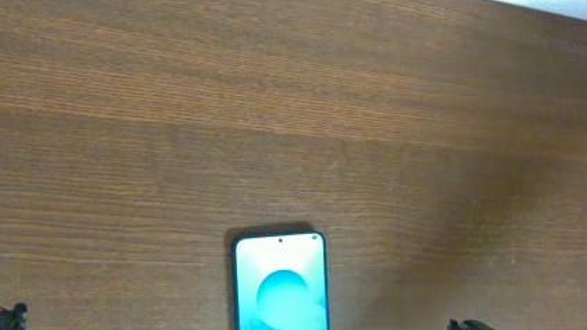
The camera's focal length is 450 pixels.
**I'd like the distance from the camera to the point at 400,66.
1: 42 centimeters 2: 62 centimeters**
1

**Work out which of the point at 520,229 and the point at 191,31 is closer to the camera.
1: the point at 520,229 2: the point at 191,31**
2

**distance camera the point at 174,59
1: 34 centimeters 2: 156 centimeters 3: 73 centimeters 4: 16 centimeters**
1

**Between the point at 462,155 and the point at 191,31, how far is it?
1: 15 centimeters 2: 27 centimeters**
2

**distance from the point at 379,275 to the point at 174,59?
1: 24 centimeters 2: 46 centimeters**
1

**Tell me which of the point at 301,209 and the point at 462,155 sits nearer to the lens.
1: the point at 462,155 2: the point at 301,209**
2

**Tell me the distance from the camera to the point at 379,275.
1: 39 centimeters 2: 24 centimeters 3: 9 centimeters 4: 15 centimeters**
1

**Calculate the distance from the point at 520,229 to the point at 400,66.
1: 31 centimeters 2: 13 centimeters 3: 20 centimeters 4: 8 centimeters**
3

